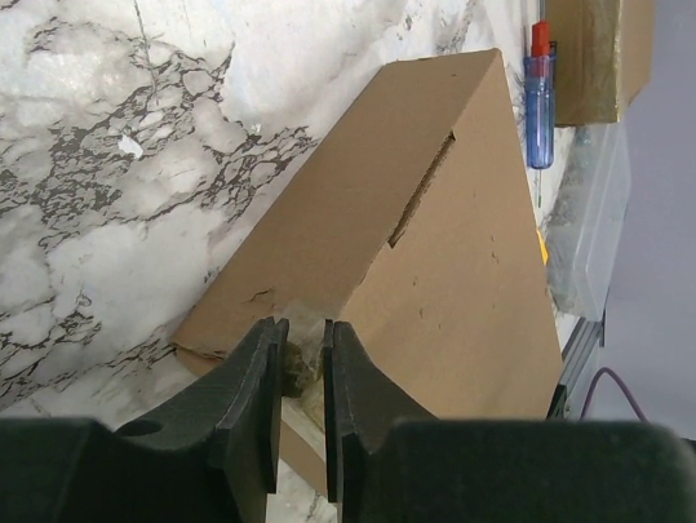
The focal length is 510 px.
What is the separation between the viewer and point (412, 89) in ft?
0.768

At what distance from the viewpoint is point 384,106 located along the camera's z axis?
0.233 metres

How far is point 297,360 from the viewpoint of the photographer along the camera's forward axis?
0.485ft

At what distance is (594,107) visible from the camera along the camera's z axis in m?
0.457

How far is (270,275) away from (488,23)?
285mm

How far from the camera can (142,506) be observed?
42 mm

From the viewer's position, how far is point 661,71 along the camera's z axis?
2.061ft

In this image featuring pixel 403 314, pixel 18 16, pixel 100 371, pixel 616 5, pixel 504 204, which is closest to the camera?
pixel 18 16

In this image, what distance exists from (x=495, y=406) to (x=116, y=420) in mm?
197

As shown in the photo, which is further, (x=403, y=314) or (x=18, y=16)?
(x=403, y=314)

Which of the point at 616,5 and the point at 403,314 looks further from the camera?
the point at 616,5

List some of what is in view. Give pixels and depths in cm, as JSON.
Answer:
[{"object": "express box", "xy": [426, 209], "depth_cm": 19.1}]

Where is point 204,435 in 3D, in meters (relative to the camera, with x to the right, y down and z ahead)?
(-0.019, 0.023, 0.065)

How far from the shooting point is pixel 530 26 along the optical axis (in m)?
0.430

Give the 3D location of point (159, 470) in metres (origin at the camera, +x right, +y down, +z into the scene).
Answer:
(-0.017, 0.019, 0.044)

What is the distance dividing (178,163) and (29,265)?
0.058 metres

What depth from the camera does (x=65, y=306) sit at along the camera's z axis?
146 millimetres

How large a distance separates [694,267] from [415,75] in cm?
64.9
